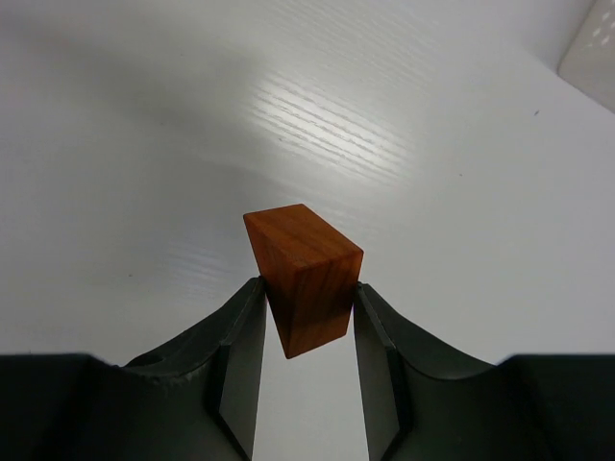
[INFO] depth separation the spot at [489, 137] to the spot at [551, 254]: 4 cm
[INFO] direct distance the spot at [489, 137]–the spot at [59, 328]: 29 cm
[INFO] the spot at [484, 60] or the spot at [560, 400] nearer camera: The spot at [560, 400]
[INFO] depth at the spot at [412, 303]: 27 cm
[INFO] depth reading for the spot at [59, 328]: 22 cm
